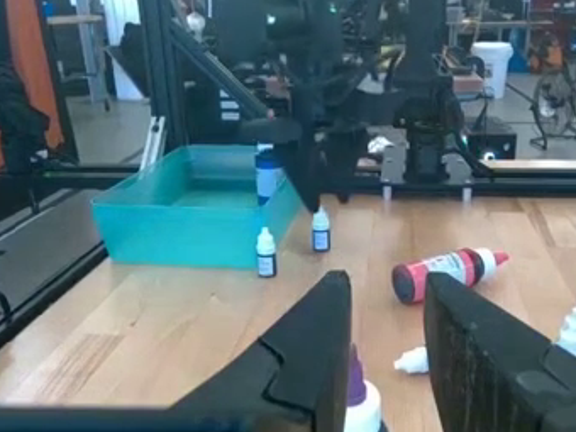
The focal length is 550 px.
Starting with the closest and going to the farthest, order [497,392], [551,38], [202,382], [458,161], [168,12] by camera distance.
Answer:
[497,392]
[202,382]
[168,12]
[458,161]
[551,38]

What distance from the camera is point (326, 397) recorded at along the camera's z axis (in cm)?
7.0

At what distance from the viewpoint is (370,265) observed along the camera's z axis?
55.6 cm

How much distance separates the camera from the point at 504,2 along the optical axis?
12.565 feet

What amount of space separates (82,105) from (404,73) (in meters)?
4.452

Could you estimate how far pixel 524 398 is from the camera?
0.061 meters

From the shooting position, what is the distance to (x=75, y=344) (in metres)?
0.452

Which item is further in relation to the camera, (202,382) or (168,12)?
(168,12)

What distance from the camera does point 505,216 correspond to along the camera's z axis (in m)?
0.661

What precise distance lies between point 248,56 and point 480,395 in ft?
1.461

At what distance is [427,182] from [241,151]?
26.0cm

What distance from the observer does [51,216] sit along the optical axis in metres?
3.114

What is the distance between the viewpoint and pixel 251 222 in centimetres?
53.6

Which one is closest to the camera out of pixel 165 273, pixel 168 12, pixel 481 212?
pixel 165 273

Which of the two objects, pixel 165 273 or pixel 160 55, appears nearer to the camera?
pixel 165 273

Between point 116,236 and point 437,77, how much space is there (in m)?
0.415

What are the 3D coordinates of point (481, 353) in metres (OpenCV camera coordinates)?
(0.026, 0.019, 0.073)

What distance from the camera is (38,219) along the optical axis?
309.3 centimetres

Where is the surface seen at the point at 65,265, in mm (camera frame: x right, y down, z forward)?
(-227, 50, 588)

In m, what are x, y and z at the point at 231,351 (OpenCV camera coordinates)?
(-0.042, 0.104, 0.429)

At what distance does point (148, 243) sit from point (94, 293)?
71mm

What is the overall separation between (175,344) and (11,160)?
551mm
